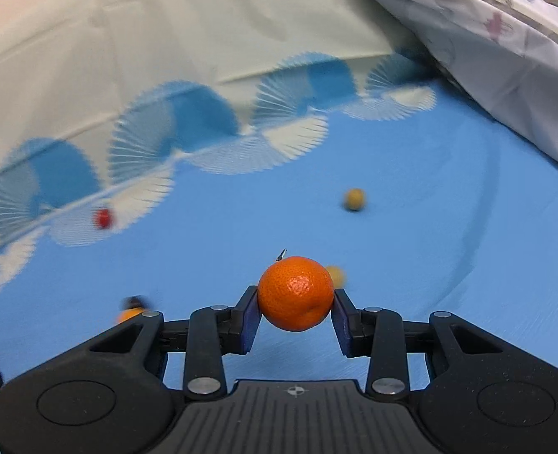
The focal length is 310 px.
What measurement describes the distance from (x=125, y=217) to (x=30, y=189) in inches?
9.81

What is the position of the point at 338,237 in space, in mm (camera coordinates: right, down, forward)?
(65, 12, 343)

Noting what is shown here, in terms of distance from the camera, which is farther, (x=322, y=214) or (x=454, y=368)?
(x=322, y=214)

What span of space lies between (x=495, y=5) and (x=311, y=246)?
572 mm

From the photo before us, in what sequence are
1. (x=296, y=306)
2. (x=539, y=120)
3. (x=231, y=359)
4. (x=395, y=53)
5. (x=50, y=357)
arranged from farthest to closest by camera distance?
(x=395, y=53), (x=539, y=120), (x=50, y=357), (x=231, y=359), (x=296, y=306)

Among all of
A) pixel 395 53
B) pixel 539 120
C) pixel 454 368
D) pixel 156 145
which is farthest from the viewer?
pixel 395 53

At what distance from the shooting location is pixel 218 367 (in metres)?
0.07

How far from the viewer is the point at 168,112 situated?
536mm

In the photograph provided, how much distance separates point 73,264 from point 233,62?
457mm

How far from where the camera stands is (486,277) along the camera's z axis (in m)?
0.24

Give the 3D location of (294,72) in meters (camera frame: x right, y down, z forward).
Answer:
(0.029, -0.321, 0.597)

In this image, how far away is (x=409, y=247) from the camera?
1.009 feet

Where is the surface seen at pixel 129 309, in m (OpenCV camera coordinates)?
(-0.143, 0.079, 0.269)

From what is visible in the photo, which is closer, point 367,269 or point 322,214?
point 367,269

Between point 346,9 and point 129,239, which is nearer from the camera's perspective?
point 129,239

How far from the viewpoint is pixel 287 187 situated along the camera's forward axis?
43.7 cm

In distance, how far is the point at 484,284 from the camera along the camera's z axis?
24.0cm

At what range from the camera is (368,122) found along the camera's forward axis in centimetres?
55.4

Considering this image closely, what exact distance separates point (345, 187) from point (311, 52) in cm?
36.4

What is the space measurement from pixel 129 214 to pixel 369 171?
37.6 cm

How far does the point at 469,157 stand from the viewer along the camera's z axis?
1.348ft

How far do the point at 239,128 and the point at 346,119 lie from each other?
0.696 ft

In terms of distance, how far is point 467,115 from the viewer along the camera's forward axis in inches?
20.48
